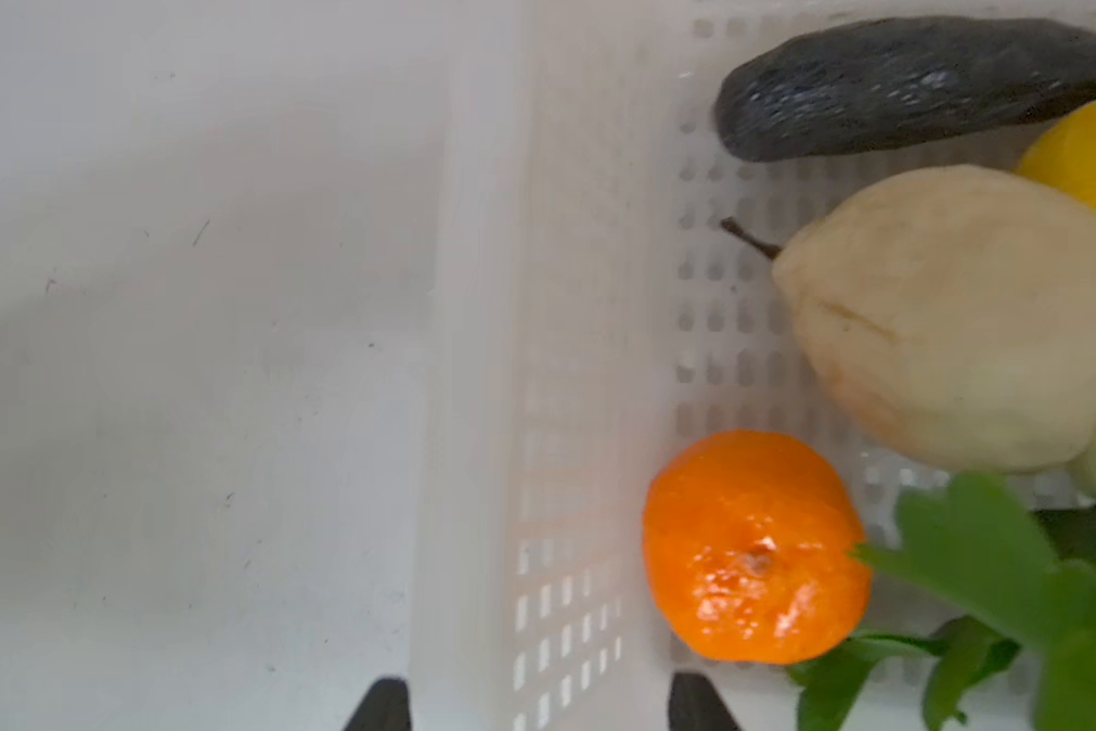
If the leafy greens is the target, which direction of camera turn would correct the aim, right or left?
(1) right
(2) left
1
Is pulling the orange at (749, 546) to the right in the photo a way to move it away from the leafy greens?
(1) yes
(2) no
2
